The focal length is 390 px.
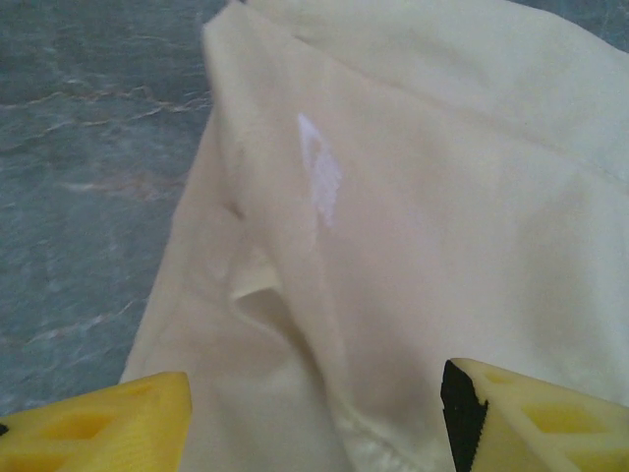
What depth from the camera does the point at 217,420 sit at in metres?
0.138

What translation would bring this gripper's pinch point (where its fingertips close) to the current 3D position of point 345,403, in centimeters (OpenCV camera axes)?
(1.2, 2.5, 4.5)

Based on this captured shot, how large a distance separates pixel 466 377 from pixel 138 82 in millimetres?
143

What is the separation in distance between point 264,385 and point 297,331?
0.88 inches

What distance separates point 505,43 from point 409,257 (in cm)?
10.2

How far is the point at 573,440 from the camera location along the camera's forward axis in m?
0.058

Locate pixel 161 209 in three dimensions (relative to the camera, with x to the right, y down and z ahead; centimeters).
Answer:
(-5.5, -1.0, 14.3)

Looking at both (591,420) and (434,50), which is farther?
(434,50)

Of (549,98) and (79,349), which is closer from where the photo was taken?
(79,349)

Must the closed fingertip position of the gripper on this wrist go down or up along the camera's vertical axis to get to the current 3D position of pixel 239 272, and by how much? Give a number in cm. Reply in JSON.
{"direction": "up", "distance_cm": 2.2}

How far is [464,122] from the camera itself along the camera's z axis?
6.13 inches

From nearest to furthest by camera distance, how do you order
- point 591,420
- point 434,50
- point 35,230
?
point 591,420, point 35,230, point 434,50

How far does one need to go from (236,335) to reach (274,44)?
0.110 meters

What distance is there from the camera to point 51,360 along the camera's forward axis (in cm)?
13.7

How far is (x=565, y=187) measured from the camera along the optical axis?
0.160 m

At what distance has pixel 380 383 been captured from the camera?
14.0 cm

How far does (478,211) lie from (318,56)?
0.088 metres

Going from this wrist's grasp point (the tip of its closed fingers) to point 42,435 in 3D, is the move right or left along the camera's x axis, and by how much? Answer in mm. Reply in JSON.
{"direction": "left", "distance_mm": 47}

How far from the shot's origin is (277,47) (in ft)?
0.482

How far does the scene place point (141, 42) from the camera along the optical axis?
0.465 feet

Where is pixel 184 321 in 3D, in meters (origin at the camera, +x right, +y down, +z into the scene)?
(-0.046, 0.031, 0.141)

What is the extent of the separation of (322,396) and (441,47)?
0.145 metres

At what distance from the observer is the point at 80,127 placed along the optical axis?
13.9 cm

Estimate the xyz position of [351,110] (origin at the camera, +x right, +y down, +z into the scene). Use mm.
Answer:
(16, -48, 148)

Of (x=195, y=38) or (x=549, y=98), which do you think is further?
(x=549, y=98)

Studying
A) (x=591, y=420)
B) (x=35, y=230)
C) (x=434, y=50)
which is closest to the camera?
(x=591, y=420)

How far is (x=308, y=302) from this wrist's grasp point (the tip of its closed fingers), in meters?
0.046
